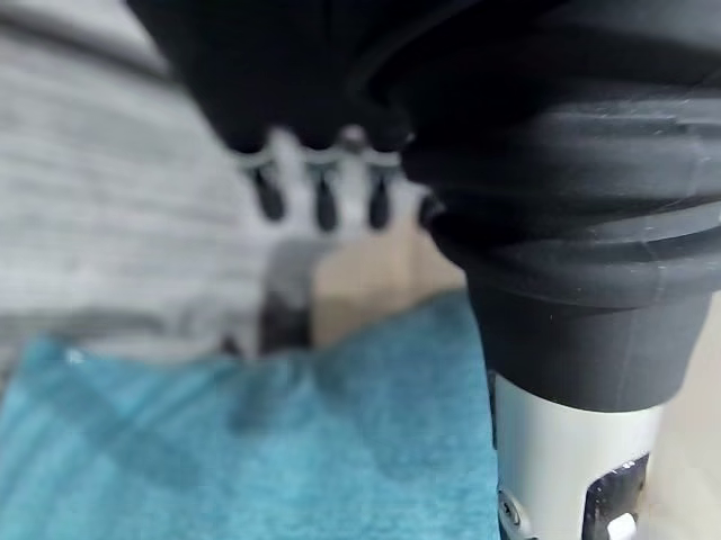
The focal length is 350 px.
Looking at this photo, is pixel (543, 498) or pixel (580, 459) farther from where the picture was taken?
Answer:
pixel (543, 498)
Quick one: depth of pixel (679, 308), in cm?
Answer:
7.2 cm
Camera distance of pixel (268, 72), in cm?
Answer:
9.4 cm
How far from the camera would you say pixel (443, 162) is, in cm?
Answer:
6.8 cm
From pixel (268, 72), how far is pixel (443, 162), in cm?
Answer:
5.9 cm
depth from camera for pixel (601, 518)
(in cm)
Answer:
10.9 cm
What is the distance between pixel (543, 498) and pixel (580, 459), measured point to point, in cm?
Answer:
3.3 cm
Does pixel (533, 410) lie beyond 12 cm of the camera?
Answer:
no
